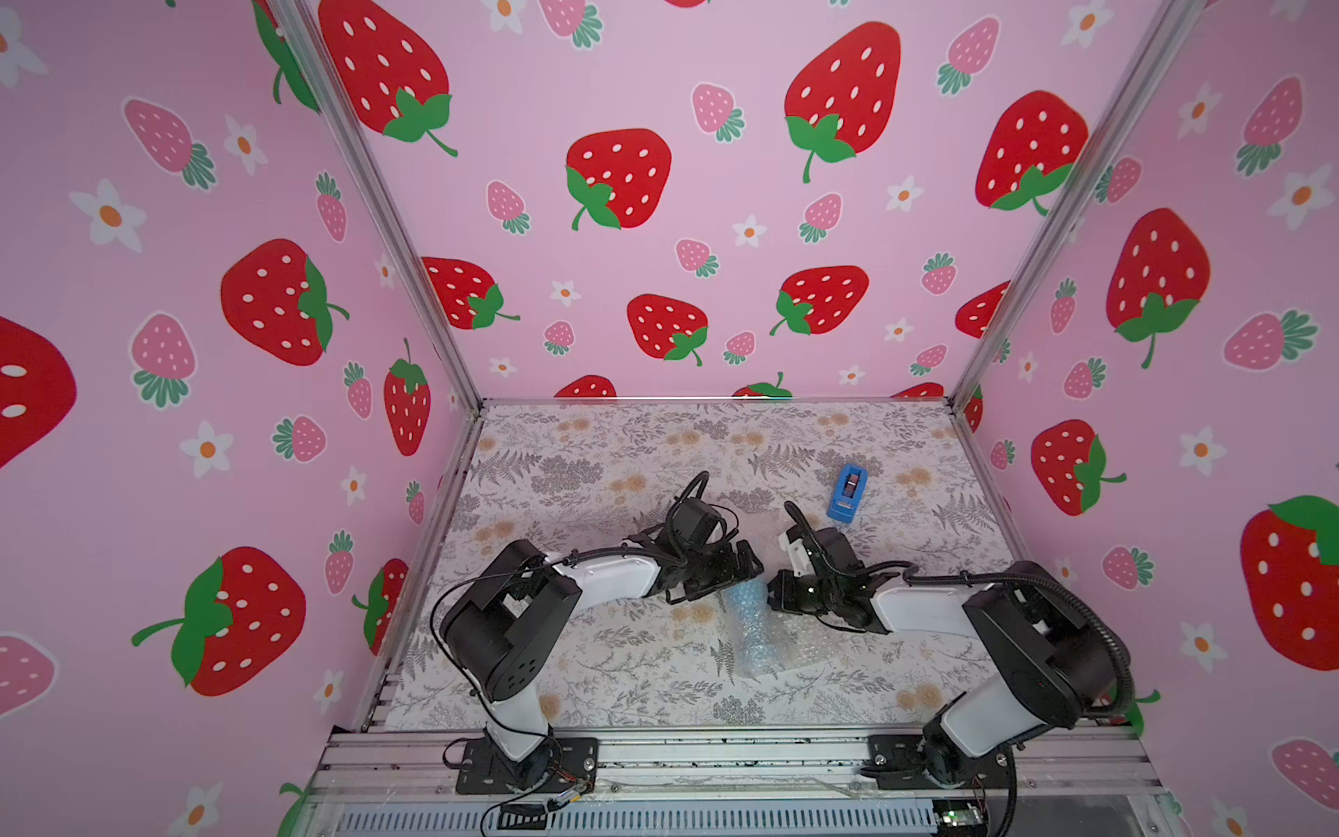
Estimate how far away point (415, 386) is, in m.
1.03
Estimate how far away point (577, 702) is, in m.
0.81
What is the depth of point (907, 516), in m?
1.03
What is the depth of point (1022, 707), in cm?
49.0
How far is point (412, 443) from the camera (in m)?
1.02
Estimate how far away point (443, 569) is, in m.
0.96
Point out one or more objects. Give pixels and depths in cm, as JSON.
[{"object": "aluminium rail frame", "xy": [671, 763], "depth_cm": 77.0}]
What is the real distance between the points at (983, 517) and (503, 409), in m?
1.09
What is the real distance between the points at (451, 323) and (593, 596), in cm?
80.7
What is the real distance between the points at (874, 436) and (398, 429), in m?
1.01
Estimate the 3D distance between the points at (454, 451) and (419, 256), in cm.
43.7
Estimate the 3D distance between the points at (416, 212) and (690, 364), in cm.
61.5
